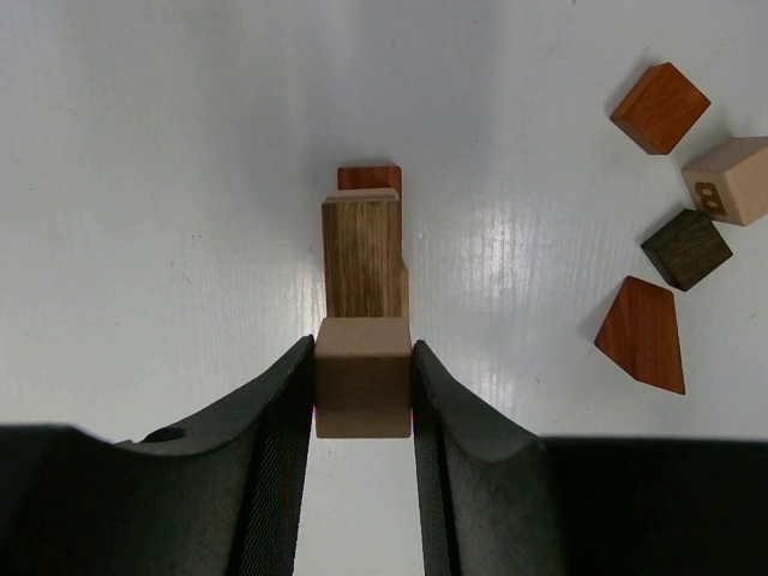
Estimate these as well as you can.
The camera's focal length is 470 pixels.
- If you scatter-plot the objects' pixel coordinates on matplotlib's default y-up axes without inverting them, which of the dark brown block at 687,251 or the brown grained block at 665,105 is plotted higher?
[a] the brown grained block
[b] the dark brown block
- [b]
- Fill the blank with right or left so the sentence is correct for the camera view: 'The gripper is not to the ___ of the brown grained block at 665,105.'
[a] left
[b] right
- [b]
